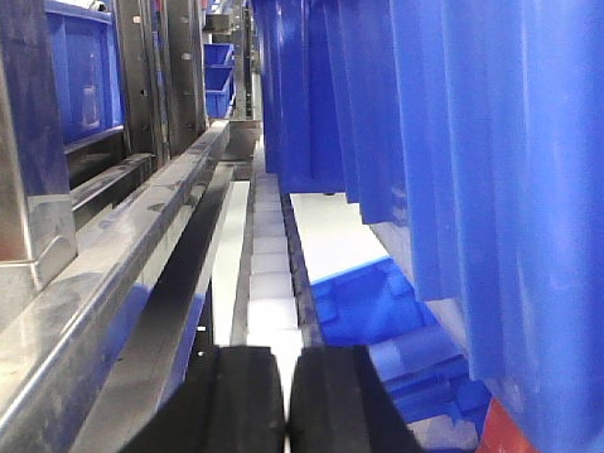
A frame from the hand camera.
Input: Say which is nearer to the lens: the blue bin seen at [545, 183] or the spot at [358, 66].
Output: The blue bin seen at [545, 183]
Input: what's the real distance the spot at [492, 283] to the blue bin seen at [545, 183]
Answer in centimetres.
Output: 4.7 cm
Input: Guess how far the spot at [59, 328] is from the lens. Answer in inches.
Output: 9.0 in
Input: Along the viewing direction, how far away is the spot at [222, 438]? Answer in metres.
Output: 0.081 m
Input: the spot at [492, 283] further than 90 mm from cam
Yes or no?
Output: Yes
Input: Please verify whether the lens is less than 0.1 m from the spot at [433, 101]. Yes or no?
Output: No
